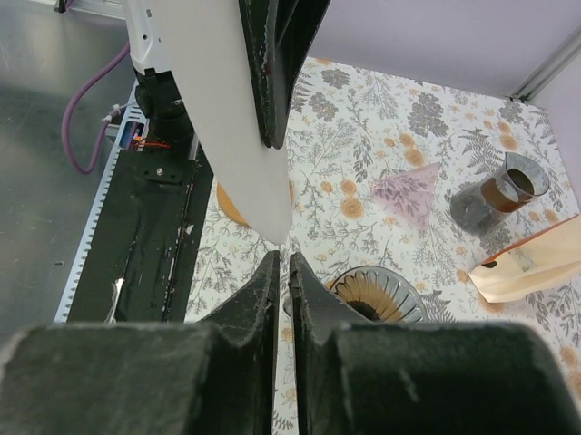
Operator: The point at 49,228 — depth?
Robot: The distance between the camera and the point at 49,228 comes out to 48.2 cm.
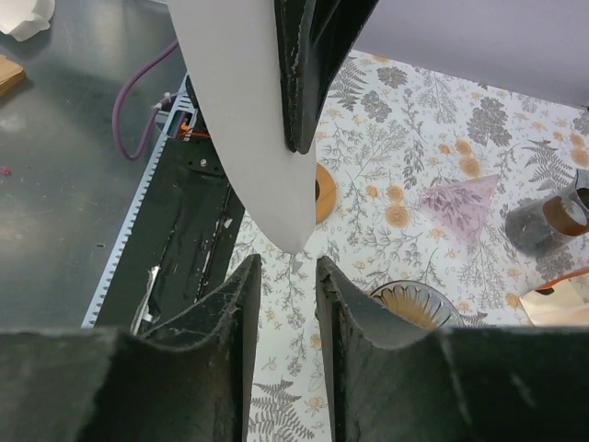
Operator: The point at 339,148 — depth?
Robot: The distance between the camera and the point at 339,148 comes out to 60.8 cm.
